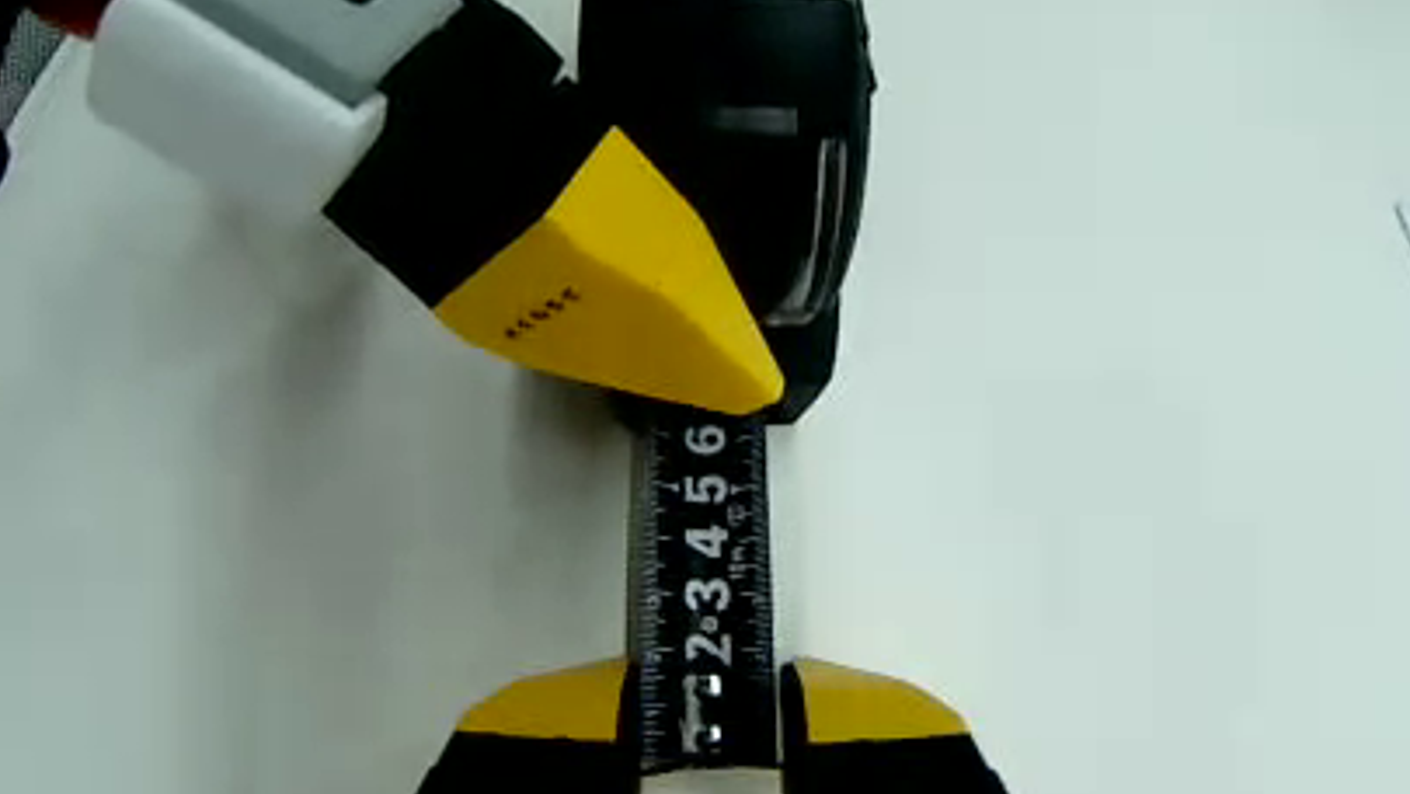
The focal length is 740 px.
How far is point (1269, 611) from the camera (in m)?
0.13
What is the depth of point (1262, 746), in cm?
11.5
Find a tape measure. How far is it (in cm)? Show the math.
Pixel: (701, 604)
Edges: (633, 591), (772, 586)
Size in pixels = sqrt((772 - 633)**2 + (591 - 586)**2) = 139 px
Real size ~ 2.3 cm
Depth = focal length * real size / size in pixels = 740 * 2.3 / 139 = 12.2 cm
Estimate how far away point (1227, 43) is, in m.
0.24
